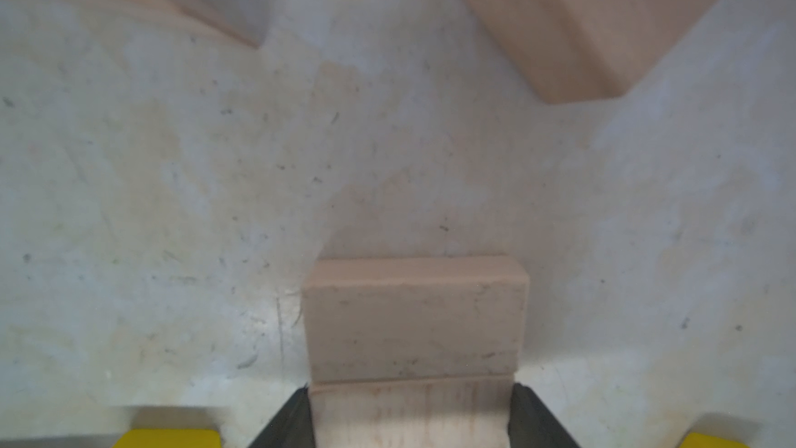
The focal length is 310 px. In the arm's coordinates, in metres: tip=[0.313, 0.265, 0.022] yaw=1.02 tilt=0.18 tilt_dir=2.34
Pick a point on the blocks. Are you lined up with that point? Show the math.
Blocks: pixel (411, 321)
Spot straight below the gripper: (418, 385)
Offset right in the picture ≈ -0.002 m
Offset up in the picture ≈ 0.026 m
Picture right, in the arm's axes = (cos(yaw), sin(yaw)) = (cos(1.02), sin(1.02)) = (0.523, 0.852)
Picture up, in the arm's axes = (-sin(yaw), cos(yaw)) = (-0.852, 0.523)
Move = offset right × picture right + offset up × picture up = -0.002 × (0.523, 0.852) + 0.026 × (-0.852, 0.523) = (-0.023, 0.012) m
Goal = tip + move = (0.313, 0.265) + (-0.023, 0.012) = (0.290, 0.277) m
Distance to move = √((-0.023)² + 0.012²) = 0.026 m
Lined up (within 0.02 m)? 0.026 ≥ 0.02, so no
